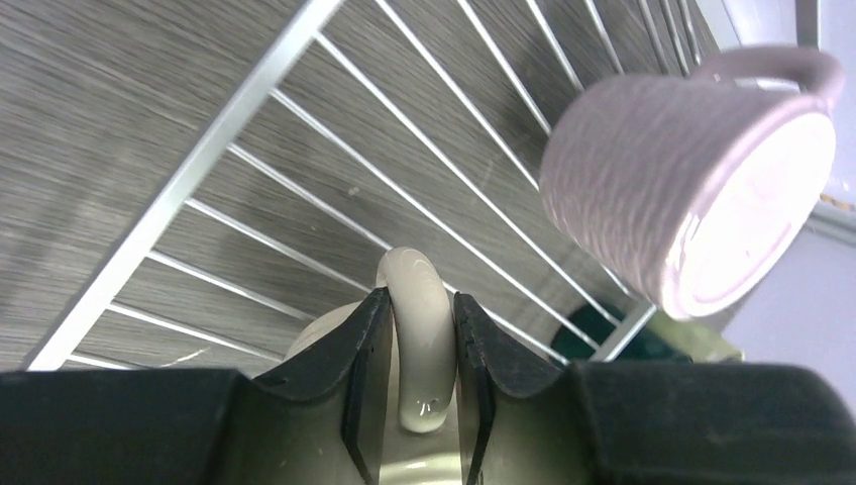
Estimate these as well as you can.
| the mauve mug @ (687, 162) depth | 15.9 cm. |
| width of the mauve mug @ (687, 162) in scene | 11.2 cm. |
